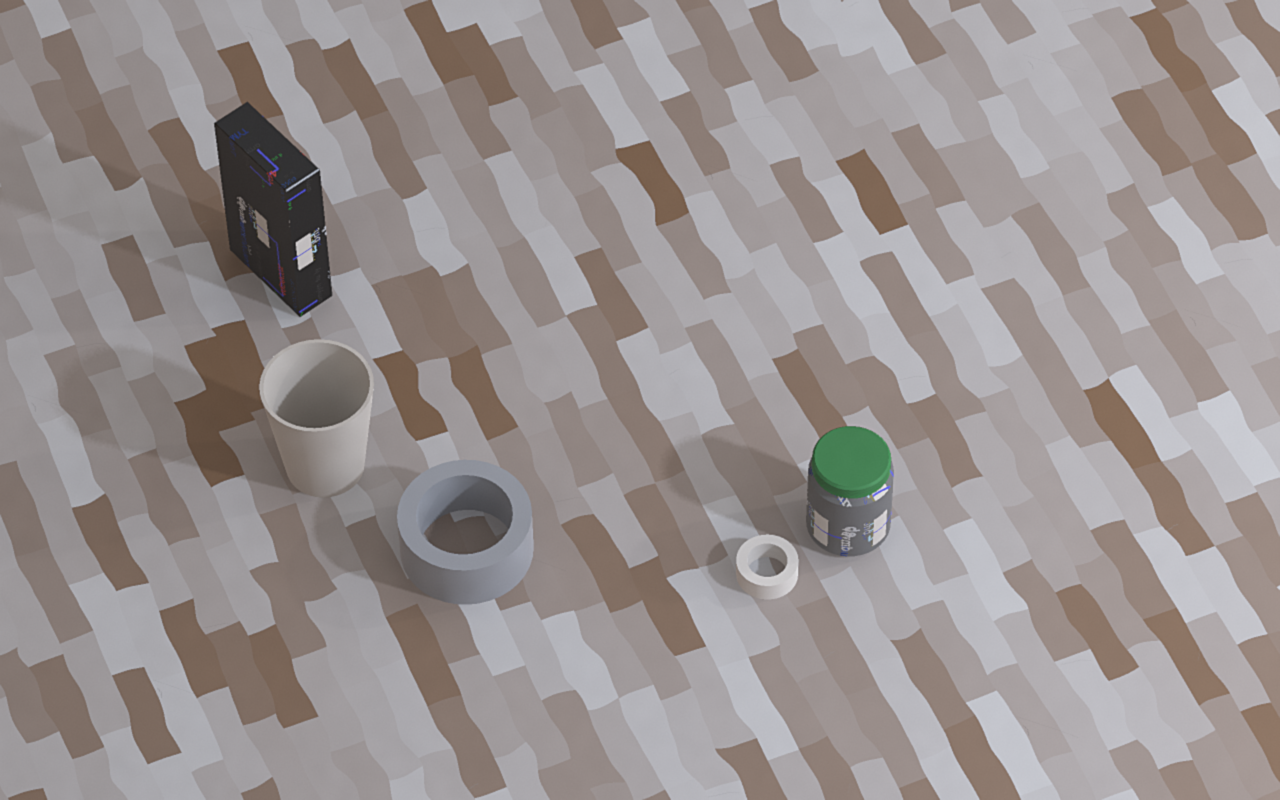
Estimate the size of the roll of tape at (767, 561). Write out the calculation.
Physical size ≈ 5.2 cm
Edge pixels: (767, 535), (767, 598)
Size in pixels = 598 − 535 = 63 px
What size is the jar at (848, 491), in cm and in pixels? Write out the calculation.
Physical size ≈ 10.6 cm
Edge pixels: (845, 555), (853, 426)
Size in pixels = √((853 − 845)² + (555 − 426)²) = 129 px
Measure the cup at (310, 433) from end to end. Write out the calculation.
Physical size ≈ 12.5 cm
Edge pixels: (304, 492), (322, 340)
Size in pixels = √((322 − 304)² + (492 − 340)²) = 153 px
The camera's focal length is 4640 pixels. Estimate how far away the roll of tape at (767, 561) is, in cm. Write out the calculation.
Depth = focal length × physical size / size in pixels = 4640 × 5.2 / 63 = 383.0 cm
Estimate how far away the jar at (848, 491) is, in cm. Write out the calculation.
Depth = focal length × physical size / size in pixels = 4640 × 10.6 / 129 = 381.3 cm
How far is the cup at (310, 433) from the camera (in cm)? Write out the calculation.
Depth = focal length × physical size / size in pixels = 4640 × 12.5 / 153 = 379.1 cm
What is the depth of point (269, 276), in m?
3.82
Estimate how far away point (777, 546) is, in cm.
365.4
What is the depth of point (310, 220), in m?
3.73
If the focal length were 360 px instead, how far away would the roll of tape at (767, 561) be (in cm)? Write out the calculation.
Depth = focal length × physical size / size in pixels = 360 × 5.2 / 63 = 29.7 cm
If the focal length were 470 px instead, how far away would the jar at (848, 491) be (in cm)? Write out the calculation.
Depth = focal length × physical size / size in pixels = 470 × 10.6 / 129 = 38.6 cm
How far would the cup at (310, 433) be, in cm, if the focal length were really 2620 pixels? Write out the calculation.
Depth = focal length × physical size / size in pixels = 2620 × 12.5 / 153 = 214.1 cm
